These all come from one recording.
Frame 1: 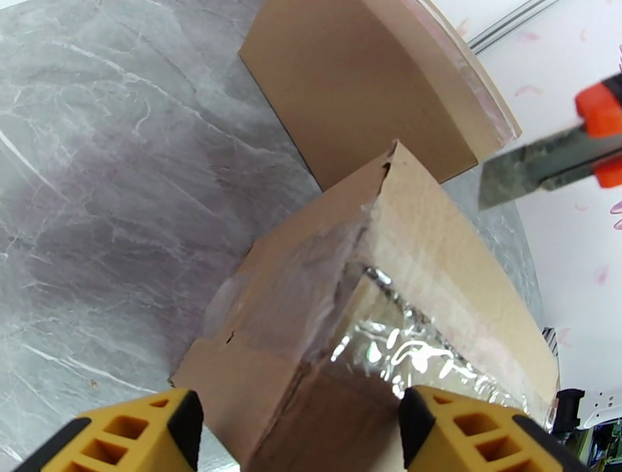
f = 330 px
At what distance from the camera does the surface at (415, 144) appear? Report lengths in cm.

21.2 cm.

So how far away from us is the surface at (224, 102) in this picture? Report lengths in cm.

28.8 cm.

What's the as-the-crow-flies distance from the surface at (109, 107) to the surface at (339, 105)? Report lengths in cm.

19.9 cm.

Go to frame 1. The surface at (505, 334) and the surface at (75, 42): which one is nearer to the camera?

The surface at (505, 334).

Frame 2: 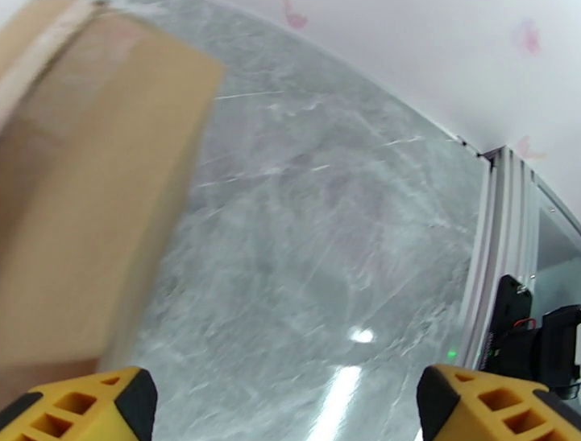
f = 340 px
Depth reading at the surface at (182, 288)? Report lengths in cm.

25.1 cm.

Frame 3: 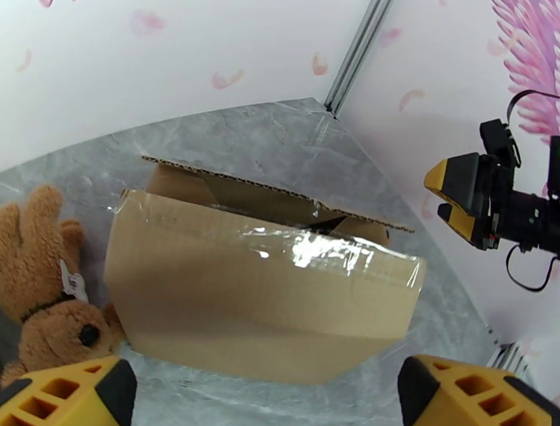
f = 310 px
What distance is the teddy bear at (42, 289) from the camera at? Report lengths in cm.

22.3 cm.

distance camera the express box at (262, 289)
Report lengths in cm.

19.7 cm.

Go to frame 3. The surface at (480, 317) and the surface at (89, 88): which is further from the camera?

The surface at (480, 317).

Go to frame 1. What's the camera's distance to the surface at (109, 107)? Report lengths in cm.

22.6 cm.

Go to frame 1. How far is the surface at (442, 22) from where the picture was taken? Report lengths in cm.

20.7 cm.

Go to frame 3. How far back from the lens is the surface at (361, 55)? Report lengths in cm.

63.3 cm.

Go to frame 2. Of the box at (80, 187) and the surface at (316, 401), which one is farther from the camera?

The surface at (316, 401).

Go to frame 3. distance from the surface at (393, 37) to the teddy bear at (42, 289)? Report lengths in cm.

74.1 cm.

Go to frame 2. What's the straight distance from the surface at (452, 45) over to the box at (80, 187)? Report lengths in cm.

44.4 cm.

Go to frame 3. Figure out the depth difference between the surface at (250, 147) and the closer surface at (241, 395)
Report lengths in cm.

24.1 cm.

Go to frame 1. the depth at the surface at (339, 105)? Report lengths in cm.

24.8 cm.

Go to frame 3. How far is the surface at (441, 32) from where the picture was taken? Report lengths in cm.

47.0 cm.

